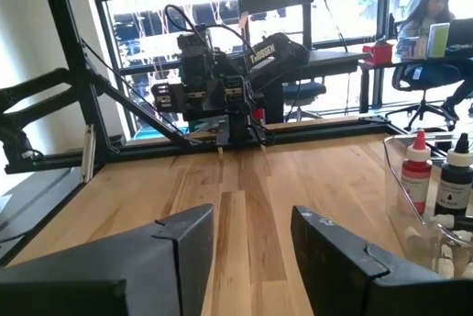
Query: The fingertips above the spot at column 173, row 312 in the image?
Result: yes
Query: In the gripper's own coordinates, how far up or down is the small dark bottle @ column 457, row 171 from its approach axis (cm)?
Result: 7.8 down
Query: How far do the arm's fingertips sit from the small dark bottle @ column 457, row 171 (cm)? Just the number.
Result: 37.5
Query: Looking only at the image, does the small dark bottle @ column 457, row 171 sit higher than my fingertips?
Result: yes
